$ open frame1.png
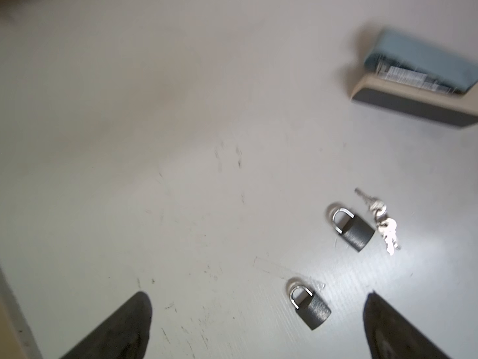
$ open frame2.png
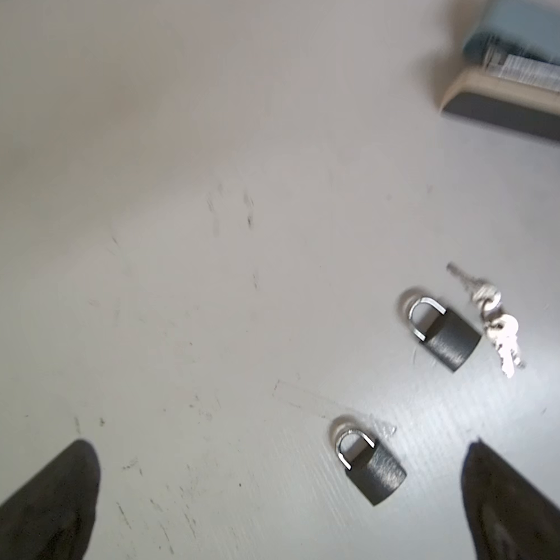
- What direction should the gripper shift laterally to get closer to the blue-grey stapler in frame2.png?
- Right.
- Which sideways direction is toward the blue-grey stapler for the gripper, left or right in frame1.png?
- Right.
